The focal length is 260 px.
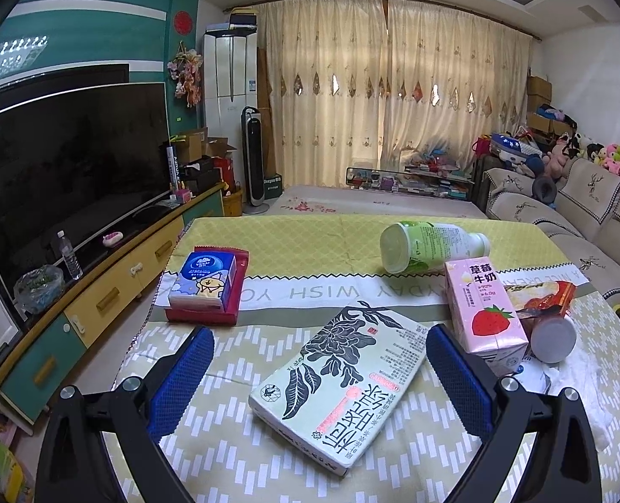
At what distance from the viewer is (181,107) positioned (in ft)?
6.169

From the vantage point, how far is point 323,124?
8.340 ft

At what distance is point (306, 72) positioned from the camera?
7.446 ft

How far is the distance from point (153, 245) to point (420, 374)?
1529mm

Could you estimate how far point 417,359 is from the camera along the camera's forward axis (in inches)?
5.93

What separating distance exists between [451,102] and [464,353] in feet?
9.708

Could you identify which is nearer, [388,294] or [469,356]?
[469,356]

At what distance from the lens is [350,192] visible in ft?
7.670

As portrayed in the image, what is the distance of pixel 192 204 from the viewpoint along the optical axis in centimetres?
164.7

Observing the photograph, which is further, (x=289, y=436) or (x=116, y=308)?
(x=116, y=308)

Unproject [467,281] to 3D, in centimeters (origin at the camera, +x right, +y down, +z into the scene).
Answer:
(14.5, 2.7, 20.9)

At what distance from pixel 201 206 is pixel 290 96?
61.80 inches

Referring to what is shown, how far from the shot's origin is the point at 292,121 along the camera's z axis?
100.36 inches

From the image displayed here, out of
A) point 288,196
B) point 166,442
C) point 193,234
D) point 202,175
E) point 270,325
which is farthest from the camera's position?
point 288,196

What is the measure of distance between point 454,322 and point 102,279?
4.490ft

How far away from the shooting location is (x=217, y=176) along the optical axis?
6.524ft

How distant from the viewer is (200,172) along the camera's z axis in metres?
1.803

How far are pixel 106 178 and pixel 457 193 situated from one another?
283.0cm

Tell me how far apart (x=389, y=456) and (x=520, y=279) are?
288 mm

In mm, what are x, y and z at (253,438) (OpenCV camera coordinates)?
(-37, 119, 133)

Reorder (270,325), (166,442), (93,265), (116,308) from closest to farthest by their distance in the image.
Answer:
(166,442)
(270,325)
(93,265)
(116,308)

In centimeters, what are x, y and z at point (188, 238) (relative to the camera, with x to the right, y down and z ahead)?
(-15.9, -1.8, 31.7)

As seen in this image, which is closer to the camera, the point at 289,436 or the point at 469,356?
the point at 469,356
